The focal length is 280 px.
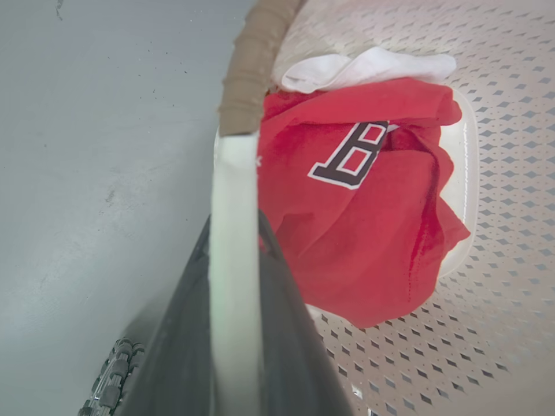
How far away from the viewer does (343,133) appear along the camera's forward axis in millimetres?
201

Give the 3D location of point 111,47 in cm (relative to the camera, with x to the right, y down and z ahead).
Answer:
(-17.4, -16.9, 27.0)

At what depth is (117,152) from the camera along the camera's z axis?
0.963 ft

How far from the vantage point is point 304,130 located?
198 millimetres

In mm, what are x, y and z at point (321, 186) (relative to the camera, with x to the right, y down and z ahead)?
(28, -14, 185)

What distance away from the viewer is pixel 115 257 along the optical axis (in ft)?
1.028

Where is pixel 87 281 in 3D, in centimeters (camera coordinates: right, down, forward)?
(-22.4, 8.8, 31.1)

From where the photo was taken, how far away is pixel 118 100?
0.283 m

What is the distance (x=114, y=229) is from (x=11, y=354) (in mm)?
207

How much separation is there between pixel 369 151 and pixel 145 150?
0.759 feet

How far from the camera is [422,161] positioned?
225 mm

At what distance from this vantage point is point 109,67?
0.898ft

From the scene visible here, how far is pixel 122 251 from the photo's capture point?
0.313 metres

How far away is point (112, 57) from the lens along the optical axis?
27.2 cm

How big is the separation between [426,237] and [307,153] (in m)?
0.123
